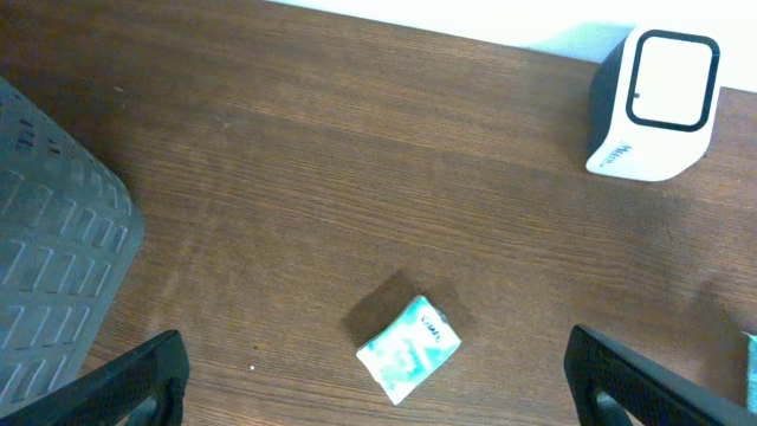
the packet width, estimated (millimeters) = 52
the scanner depth (millimeters) = 347
the packet camera range (millimeters) = 317
